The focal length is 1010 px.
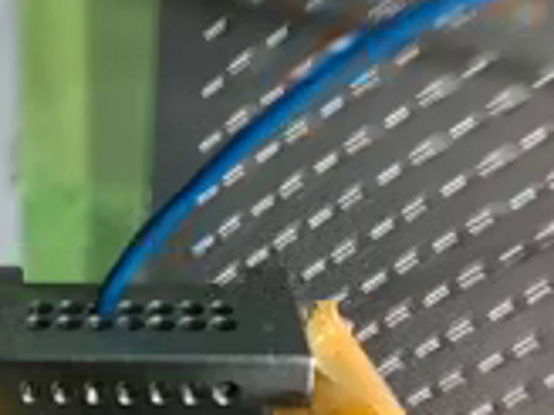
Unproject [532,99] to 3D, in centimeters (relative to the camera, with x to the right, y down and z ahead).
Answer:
(7.4, -3.2, 31.8)

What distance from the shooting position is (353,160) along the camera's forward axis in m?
0.338

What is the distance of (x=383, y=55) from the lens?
32.2cm

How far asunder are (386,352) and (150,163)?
0.343ft

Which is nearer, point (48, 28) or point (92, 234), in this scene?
point (48, 28)

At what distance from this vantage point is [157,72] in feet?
1.123

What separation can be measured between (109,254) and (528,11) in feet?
0.544

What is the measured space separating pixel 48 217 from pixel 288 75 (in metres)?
0.109

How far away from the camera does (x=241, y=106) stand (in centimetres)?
34.0

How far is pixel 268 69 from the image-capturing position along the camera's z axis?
1.093 feet

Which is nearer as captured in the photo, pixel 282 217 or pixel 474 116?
pixel 474 116

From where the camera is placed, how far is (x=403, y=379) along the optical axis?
364 mm

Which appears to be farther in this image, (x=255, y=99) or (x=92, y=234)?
(x=92, y=234)

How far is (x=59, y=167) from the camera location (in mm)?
366

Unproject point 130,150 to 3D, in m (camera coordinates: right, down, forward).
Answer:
(-0.051, -0.020, 0.356)

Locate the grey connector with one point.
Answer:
(130, 352)

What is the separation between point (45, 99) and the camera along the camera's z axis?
1.170ft

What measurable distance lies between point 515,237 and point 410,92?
5.7cm
